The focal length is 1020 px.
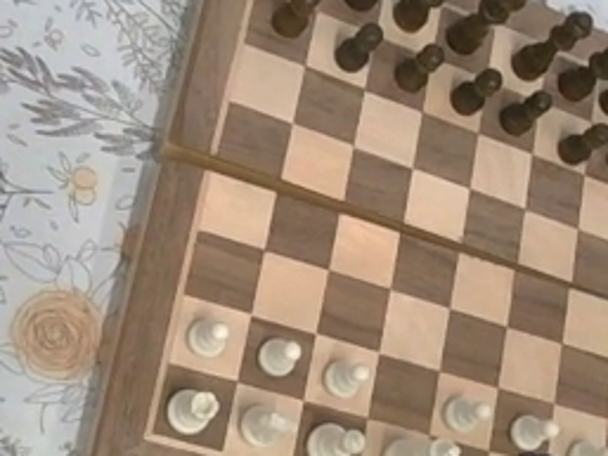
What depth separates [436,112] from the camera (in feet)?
1.641

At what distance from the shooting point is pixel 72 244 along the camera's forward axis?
440mm

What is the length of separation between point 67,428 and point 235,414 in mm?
71

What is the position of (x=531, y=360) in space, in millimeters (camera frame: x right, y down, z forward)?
(106, 63, 480)

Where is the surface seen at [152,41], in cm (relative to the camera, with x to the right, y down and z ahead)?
(-7.1, -8.5, 48.3)

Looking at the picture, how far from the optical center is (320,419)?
432 millimetres

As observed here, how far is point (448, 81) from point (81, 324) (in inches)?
8.38

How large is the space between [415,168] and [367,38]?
0.063m

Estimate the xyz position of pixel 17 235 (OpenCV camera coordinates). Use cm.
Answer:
(-12.3, 0.4, 43.2)

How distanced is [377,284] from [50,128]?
16.1 cm

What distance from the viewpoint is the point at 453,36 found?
0.512m

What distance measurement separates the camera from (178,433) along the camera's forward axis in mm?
406

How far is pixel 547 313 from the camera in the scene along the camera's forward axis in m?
0.490

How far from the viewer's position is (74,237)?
1.447ft

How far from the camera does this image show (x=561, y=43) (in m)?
0.501

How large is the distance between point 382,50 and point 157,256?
155 mm

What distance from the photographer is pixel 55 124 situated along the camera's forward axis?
1.488 ft

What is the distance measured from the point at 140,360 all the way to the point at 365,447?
10.5cm
